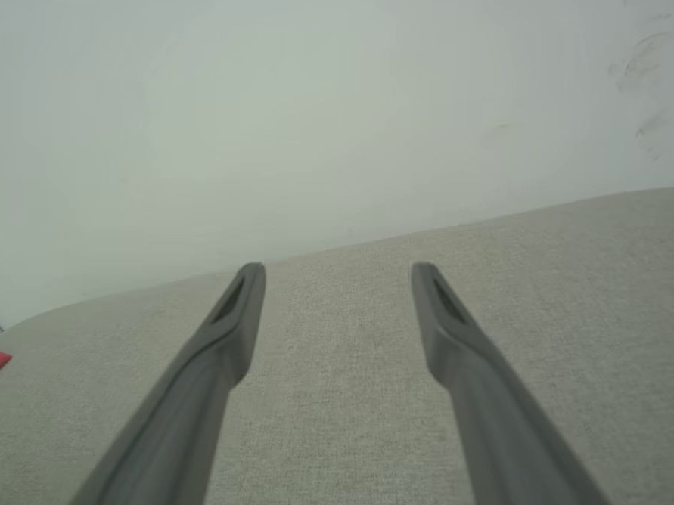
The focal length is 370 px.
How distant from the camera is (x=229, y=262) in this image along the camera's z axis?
0.733m

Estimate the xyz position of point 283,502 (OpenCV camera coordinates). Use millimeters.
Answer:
(-33, 155, 225)

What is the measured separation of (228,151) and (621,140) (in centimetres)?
61.5

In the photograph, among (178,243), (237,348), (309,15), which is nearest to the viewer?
(237,348)

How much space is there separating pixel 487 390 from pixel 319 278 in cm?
37.3

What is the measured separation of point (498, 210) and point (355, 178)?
9.67 inches

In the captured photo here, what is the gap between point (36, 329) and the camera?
0.572 metres

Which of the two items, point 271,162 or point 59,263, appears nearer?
point 271,162

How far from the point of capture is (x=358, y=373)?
11.50 inches

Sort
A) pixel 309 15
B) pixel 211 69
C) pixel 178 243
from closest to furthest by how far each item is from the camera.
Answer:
pixel 309 15 → pixel 211 69 → pixel 178 243

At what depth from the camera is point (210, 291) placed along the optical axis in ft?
1.628

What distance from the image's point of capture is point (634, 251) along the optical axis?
335 mm

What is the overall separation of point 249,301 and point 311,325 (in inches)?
10.86

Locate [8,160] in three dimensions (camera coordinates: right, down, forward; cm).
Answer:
(-63.3, -17.7, 68.6)

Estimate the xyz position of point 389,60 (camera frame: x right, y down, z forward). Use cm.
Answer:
(7.5, -27.7, 53.1)

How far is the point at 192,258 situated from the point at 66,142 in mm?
302

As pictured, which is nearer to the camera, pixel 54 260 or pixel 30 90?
pixel 30 90

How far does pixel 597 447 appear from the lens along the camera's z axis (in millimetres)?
204

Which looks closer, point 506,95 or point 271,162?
point 506,95

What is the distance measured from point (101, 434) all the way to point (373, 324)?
256 millimetres

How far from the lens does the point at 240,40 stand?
0.541 m

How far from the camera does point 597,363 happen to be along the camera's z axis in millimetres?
247

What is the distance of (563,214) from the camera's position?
0.427 meters
